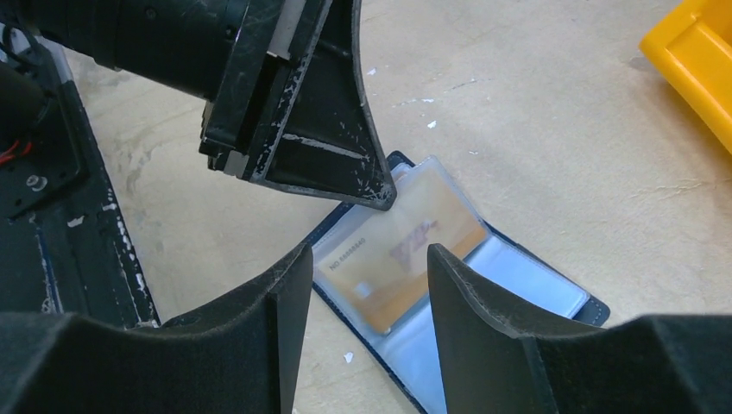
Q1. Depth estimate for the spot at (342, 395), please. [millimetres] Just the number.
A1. 210

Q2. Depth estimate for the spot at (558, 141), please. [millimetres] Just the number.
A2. 243

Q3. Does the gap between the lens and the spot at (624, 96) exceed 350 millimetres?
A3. No

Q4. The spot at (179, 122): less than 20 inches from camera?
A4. Yes

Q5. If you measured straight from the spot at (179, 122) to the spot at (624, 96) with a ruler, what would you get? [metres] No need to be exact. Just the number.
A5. 0.34

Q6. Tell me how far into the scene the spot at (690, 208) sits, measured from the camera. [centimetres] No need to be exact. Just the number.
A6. 21

